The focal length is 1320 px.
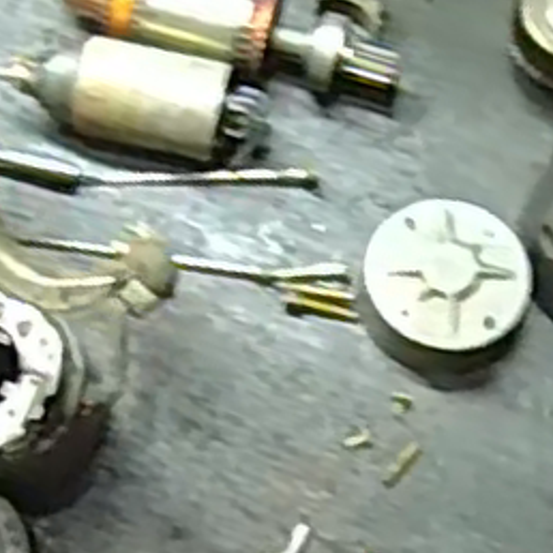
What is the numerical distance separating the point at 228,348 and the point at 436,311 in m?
0.109

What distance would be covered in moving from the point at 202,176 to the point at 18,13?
15.3cm

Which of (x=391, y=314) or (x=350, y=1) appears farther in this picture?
(x=350, y=1)

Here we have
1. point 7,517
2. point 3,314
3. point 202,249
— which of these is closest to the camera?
point 3,314

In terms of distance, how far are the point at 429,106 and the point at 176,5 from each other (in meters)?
0.153

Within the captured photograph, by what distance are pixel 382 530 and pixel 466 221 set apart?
158 mm

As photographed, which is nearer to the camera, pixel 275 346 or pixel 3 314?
pixel 3 314

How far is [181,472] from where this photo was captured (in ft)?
2.154

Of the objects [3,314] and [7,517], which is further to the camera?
[7,517]

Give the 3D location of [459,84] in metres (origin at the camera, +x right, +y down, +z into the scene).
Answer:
(0.102, -0.107, 0.750)

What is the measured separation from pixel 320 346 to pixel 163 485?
0.355 ft

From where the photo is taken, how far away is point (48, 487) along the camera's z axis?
2.114 ft

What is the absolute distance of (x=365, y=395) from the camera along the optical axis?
0.675m

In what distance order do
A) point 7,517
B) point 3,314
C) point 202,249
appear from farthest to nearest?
point 202,249 → point 7,517 → point 3,314

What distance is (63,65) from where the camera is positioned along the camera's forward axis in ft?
2.226

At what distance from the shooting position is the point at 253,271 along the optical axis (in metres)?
0.691

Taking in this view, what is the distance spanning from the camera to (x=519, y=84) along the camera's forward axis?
74.4 cm

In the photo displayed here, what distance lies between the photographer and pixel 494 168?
72.8 centimetres

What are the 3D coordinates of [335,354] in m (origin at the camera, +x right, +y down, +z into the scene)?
(0.030, 0.040, 0.684)

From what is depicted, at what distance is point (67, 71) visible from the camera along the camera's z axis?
26.70 inches

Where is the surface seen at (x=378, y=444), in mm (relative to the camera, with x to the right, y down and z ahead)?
(50, 84, 663)

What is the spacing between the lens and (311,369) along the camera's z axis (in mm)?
682

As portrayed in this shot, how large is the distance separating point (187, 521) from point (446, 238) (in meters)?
0.190
